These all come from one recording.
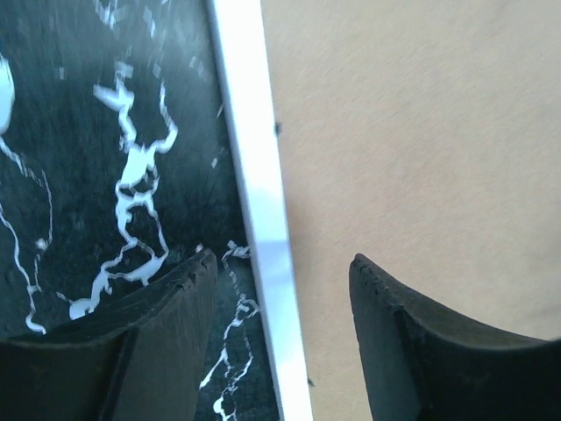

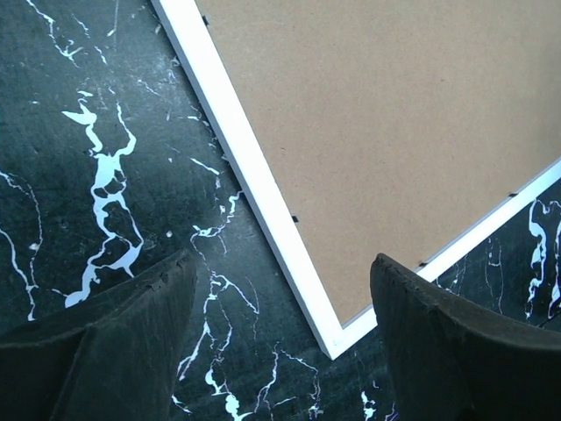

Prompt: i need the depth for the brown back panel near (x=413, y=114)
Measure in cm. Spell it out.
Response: twenty-five centimetres

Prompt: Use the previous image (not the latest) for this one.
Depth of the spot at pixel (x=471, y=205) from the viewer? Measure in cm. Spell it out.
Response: twenty centimetres

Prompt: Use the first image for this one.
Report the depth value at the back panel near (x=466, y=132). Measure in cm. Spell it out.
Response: nineteen centimetres

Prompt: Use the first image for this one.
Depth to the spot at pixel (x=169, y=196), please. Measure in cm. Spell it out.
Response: sixteen centimetres

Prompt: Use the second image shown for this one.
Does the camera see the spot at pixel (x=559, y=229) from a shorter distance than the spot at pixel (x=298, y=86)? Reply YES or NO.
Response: NO

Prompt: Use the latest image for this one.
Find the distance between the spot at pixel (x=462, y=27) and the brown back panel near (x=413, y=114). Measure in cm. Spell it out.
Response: seven centimetres

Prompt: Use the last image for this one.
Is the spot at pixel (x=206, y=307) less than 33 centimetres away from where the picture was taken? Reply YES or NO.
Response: YES

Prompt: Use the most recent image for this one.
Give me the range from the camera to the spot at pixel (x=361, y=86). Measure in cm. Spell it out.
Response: twenty-three centimetres

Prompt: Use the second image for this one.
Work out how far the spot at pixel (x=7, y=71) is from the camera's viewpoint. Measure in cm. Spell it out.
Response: sixteen centimetres

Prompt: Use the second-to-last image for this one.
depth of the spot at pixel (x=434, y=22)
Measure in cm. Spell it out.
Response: seventeen centimetres

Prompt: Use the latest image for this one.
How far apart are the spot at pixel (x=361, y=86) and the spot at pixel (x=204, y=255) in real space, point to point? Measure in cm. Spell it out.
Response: fourteen centimetres

